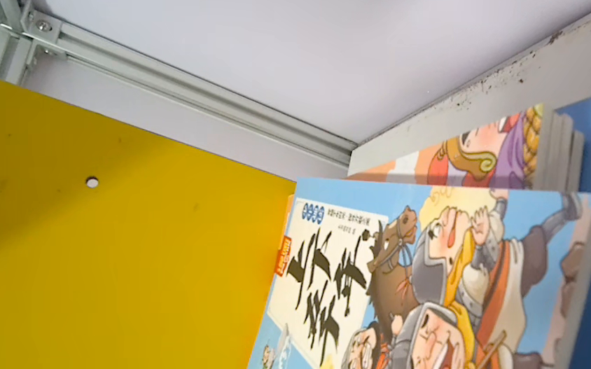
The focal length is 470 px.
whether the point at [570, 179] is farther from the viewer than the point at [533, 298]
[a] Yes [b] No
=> [a]
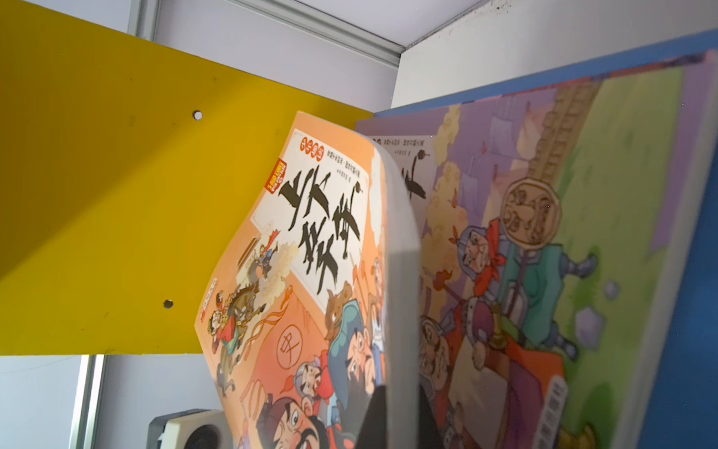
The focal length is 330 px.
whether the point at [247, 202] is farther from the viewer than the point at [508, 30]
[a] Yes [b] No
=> [b]
